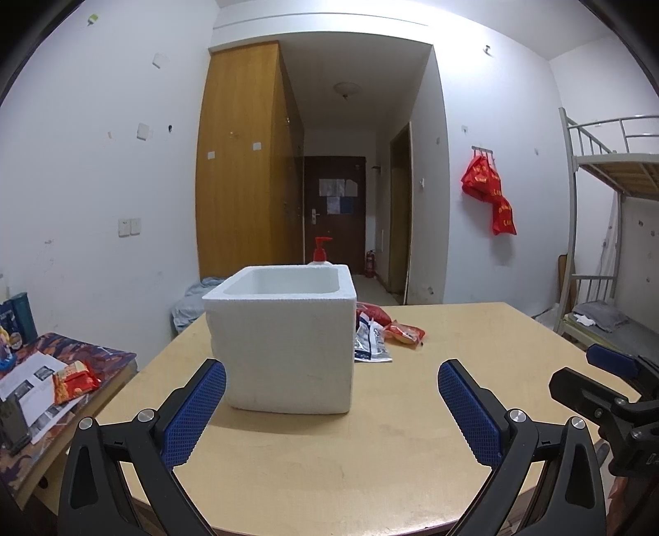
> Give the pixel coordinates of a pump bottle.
(321,252)
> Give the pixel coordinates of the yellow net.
I don't see a yellow net.
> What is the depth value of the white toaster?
This photo doesn't show any white toaster.
